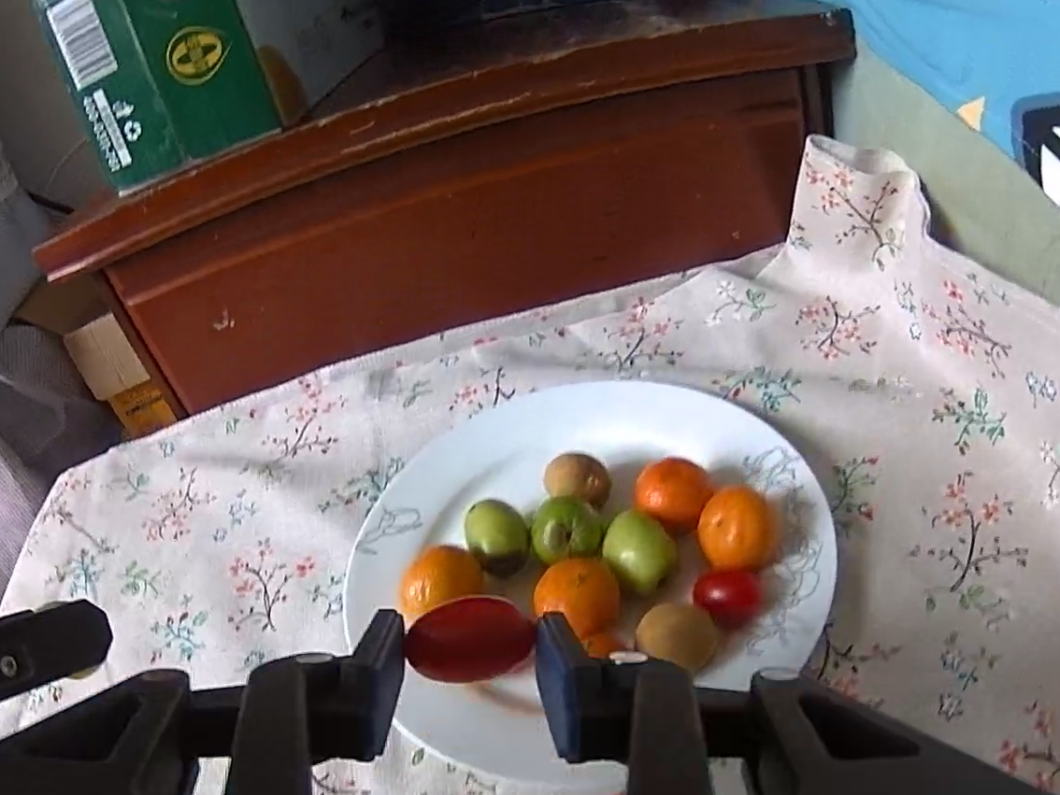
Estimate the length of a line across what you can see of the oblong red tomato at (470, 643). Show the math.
True size ~ 1.8 cm
Edge pixels: (470, 596), (470, 682)
Size in pixels = 682 - 596 = 86 px
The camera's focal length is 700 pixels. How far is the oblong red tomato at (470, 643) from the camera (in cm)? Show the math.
Distance = focal length * true size / size in pixels = 700 * 1.8 / 86 = 14.7 cm
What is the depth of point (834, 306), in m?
0.353
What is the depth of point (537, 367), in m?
0.378
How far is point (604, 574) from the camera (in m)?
0.249
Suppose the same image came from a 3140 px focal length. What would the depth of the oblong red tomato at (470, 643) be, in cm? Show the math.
Distance = focal length * true size / size in pixels = 3140 * 1.8 / 86 = 65.7 cm
